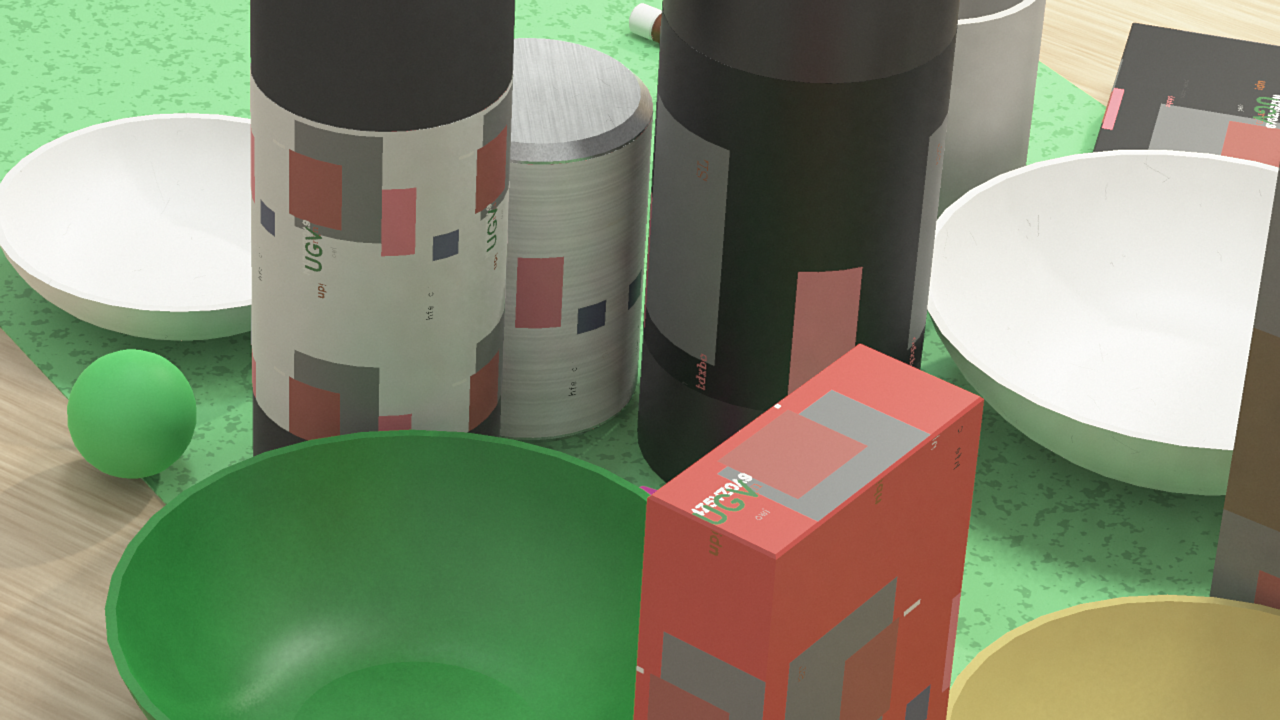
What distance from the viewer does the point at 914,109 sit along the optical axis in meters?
1.143

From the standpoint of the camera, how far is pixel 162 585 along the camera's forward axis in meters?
1.103

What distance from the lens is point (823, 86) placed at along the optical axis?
3.689 feet

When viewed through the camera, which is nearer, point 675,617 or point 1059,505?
point 675,617

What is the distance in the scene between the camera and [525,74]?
3.974 ft

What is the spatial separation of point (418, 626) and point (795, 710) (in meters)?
0.218

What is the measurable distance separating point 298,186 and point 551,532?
126 mm

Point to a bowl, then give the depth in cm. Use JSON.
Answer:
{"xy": [138, 225], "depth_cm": 132.5}

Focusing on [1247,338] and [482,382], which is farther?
[1247,338]

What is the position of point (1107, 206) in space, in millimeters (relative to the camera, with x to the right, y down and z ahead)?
(157, -52, 1313)

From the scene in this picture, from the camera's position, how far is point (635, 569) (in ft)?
3.695

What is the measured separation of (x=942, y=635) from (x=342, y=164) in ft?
0.749

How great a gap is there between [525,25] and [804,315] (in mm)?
333

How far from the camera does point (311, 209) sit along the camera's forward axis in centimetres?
111.7

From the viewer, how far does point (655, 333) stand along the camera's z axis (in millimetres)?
1204

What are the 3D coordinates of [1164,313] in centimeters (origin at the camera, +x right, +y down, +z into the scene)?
(17.6, -1.6, 130.7)

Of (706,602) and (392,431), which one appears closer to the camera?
(706,602)

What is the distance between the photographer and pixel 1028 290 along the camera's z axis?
129.5 centimetres
